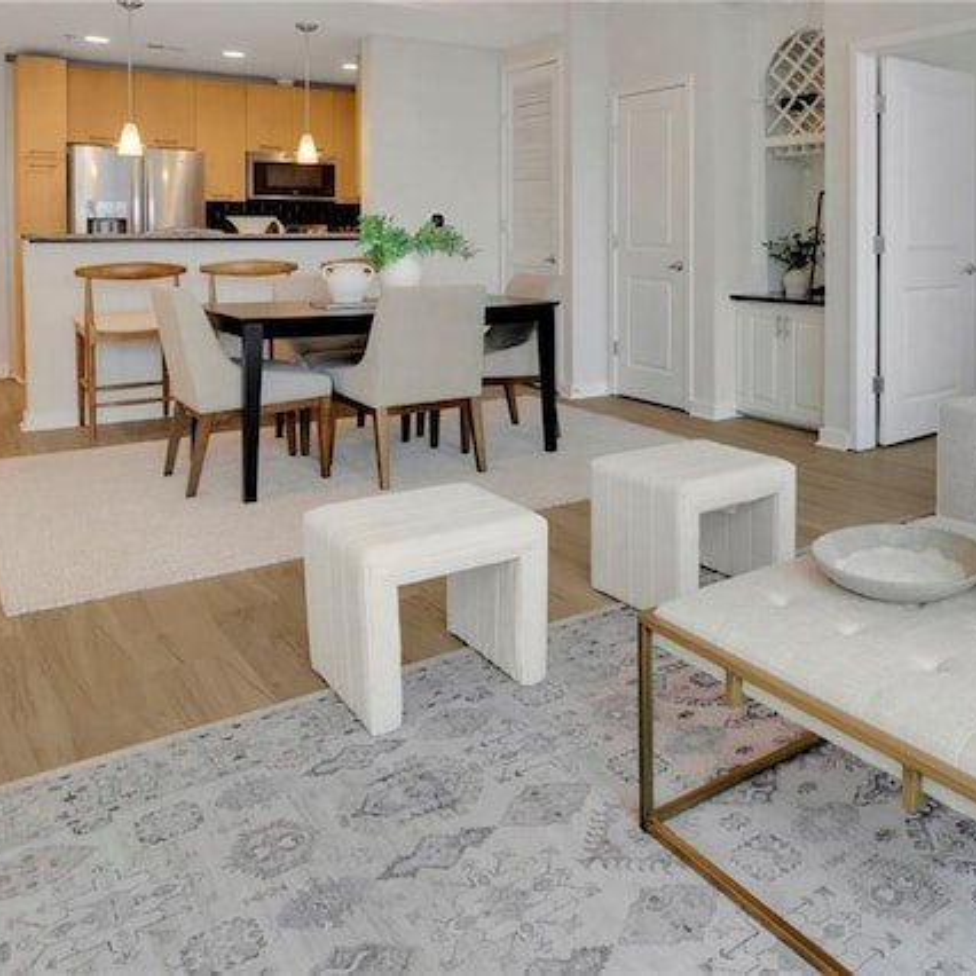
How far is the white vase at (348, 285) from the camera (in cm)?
465.6
